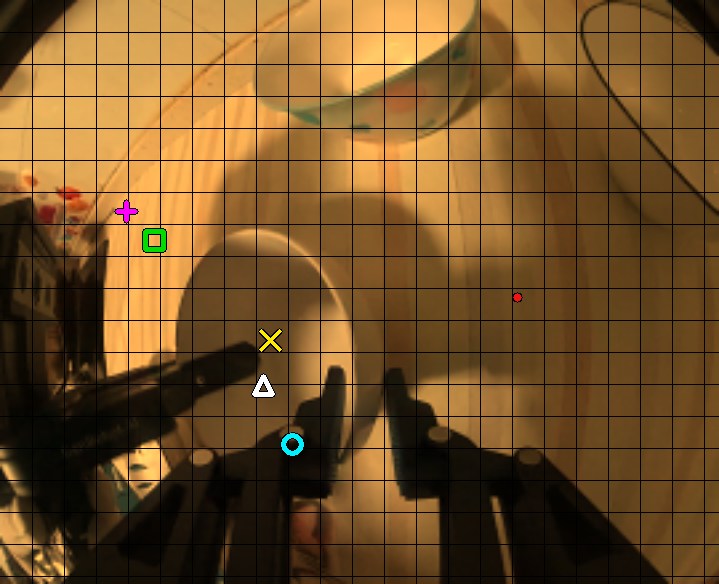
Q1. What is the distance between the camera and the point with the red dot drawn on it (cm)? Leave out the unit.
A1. 11.4

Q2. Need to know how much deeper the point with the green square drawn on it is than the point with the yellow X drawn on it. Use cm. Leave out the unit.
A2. 11.9

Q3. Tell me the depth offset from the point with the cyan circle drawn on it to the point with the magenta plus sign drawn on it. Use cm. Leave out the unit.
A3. 28.9

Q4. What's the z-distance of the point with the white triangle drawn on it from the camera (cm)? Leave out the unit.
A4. 15.7

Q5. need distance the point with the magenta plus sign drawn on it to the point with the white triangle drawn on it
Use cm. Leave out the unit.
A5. 42.6

